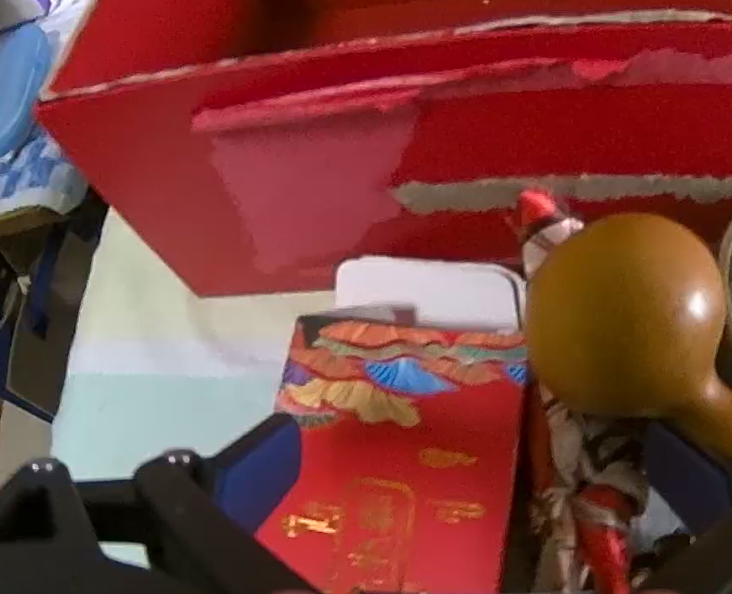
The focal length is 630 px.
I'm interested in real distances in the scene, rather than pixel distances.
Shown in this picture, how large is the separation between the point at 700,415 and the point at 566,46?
94 millimetres

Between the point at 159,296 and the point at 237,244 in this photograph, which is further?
the point at 159,296

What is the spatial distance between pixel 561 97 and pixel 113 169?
0.475 feet

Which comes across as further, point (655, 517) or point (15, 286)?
point (15, 286)

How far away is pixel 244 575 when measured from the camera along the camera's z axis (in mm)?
69

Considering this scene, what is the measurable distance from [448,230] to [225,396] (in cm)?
11.8

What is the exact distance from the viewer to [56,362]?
0.86m

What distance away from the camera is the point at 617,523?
0.526 ft

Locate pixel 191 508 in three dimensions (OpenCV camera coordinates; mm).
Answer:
(-26, 30, 84)

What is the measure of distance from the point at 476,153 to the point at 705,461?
111 mm

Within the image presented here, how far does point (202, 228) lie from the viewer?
228 mm

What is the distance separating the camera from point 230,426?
0.828 feet

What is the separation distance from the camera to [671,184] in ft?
0.60

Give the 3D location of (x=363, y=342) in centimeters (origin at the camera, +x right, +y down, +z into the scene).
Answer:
(-0.1, 1.5, 20.8)

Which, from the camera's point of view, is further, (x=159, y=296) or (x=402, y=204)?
(x=159, y=296)

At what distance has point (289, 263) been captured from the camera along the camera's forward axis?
0.25m

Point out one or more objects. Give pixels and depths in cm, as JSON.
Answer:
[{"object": "red printed packet", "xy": [409, 454], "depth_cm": 18.7}, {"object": "brown gourd", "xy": [628, 317], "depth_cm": 12.4}, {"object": "patterned red doll", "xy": [586, 504], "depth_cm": 16.2}, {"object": "open red cardboard box", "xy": [509, 182], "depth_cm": 19.0}]

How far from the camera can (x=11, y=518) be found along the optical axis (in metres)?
0.08
